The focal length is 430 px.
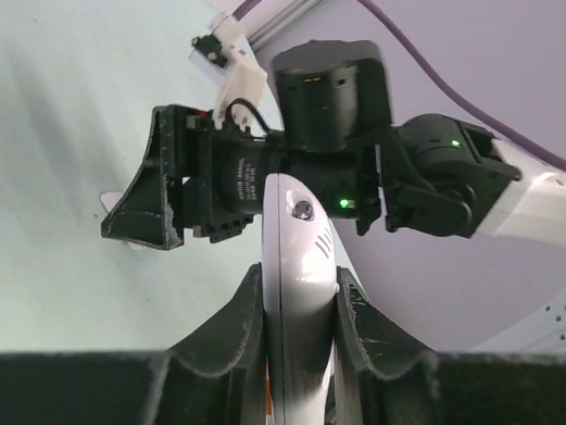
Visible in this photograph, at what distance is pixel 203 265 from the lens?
0.459 metres

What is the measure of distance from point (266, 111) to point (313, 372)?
2.402 feet

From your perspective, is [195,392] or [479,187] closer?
[195,392]

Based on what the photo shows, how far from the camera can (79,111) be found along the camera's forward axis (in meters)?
0.416

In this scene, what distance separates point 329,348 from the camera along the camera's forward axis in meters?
0.114

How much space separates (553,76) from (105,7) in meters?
0.708

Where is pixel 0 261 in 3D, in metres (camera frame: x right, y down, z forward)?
(-0.188, 0.033, 0.293)

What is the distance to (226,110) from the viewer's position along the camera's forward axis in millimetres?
314

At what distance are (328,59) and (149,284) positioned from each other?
0.256m

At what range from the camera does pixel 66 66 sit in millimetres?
429

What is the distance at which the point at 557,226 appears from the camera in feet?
0.939

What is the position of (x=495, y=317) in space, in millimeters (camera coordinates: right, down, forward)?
(393, 195, 755)

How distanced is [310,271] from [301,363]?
0.084ft

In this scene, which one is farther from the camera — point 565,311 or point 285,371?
point 565,311

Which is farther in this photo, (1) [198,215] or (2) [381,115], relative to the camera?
(1) [198,215]

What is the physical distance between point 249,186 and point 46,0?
331mm

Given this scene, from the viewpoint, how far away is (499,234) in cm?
28.6

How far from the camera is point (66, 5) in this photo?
0.472m

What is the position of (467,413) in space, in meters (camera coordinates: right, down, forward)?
(0.014, 0.016, 0.032)

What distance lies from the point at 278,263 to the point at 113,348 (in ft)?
0.906

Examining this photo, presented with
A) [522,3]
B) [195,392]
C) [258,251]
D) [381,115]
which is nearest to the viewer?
[195,392]

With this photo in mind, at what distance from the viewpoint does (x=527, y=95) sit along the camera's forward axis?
0.726 meters

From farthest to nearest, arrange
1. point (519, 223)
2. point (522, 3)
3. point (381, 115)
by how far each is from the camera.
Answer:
point (522, 3), point (519, 223), point (381, 115)
